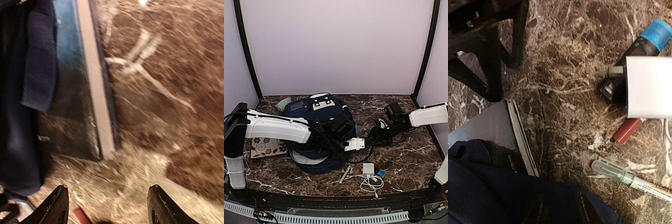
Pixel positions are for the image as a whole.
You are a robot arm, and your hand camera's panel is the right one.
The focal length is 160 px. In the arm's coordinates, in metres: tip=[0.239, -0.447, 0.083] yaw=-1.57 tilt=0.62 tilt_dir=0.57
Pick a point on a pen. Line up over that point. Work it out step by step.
Pen: pixel (643, 181)
Where the gripper would land: (587, 172)
Offset right in the image ~ 0.057 m
Offset up in the image ~ -0.008 m
Image right, in the arm's axes = (cos(yaw), sin(yaw)) = (cos(-1.57), sin(-1.57)) = (0.001, -1.000)
Image up, in the arm's axes = (-sin(yaw), cos(yaw)) = (1.000, 0.001)
Move = offset right * image right + offset up * image up = 0.057 * (0.001, -1.000) + (-0.008) * (1.000, 0.001) = (-0.008, -0.057) m
Goal = tip + move = (0.239, -0.447) + (-0.008, -0.057) = (0.231, -0.504) m
Distance to move = sqrt((-0.008)**2 + (-0.057)**2) = 0.058 m
Lined up already (within 0.02 m)? 0.058 >= 0.02, so no
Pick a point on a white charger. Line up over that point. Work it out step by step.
White charger: pixel (658, 87)
Where the gripper would land: (587, 172)
Offset right in the image ~ 0.065 m
Offset up in the image ~ 0.073 m
Image right, in the arm's axes = (cos(yaw), sin(yaw)) = (cos(-1.57), sin(-1.57)) = (0.001, -1.000)
Image up, in the arm's axes = (-sin(yaw), cos(yaw)) = (1.000, 0.001)
Move = offset right * image right + offset up * image up = 0.065 * (0.001, -1.000) + 0.073 * (1.000, 0.001) = (0.073, -0.065) m
Goal = tip + move = (0.239, -0.447) + (0.073, -0.065) = (0.312, -0.512) m
Distance to move = sqrt(0.073**2 + (-0.065)**2) = 0.098 m
Lined up already (within 0.02 m)? 0.098 >= 0.02, so no
